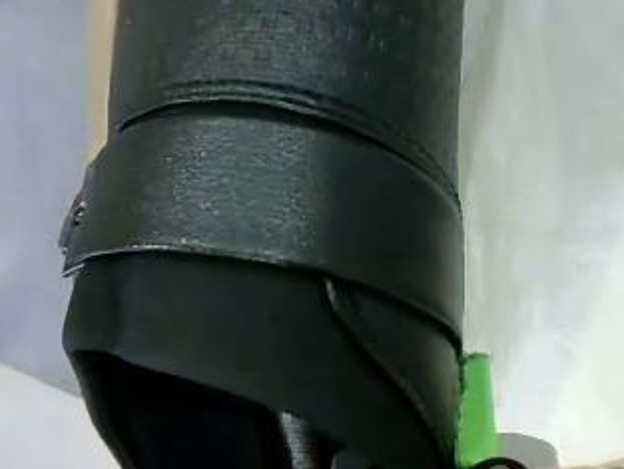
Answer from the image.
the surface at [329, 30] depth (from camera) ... 3.9 inches.
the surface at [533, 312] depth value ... 10.6 inches.
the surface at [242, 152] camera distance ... 3.6 inches.
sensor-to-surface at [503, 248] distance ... 10.3 inches.
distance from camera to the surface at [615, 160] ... 8.9 inches.
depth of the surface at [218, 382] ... 3.3 inches.
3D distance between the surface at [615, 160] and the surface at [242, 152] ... 6.8 inches.
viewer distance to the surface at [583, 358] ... 10.8 inches.
